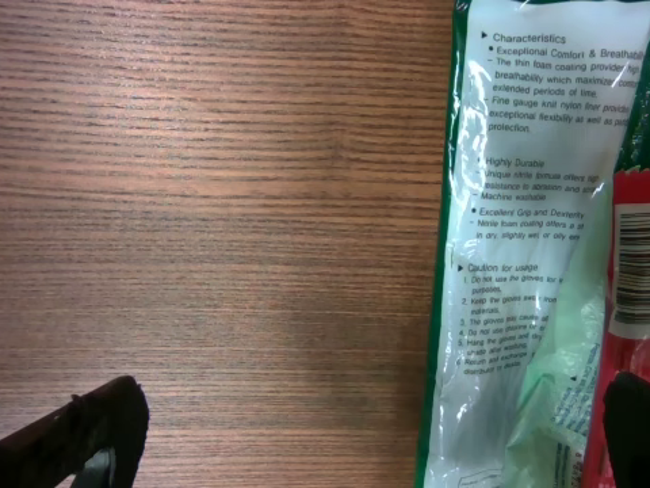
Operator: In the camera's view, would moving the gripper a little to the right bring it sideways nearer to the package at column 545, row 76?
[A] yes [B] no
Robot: A
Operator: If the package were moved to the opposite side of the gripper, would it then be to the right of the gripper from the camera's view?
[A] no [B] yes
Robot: A
